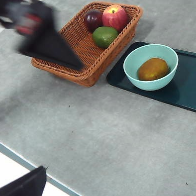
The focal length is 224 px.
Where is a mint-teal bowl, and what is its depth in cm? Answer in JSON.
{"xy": [134, 69], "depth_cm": 52.6}
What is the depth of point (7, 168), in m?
0.474
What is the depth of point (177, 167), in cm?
40.4
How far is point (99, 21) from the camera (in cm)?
62.5
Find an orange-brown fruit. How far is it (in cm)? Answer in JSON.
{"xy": [153, 68], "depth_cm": 48.9}
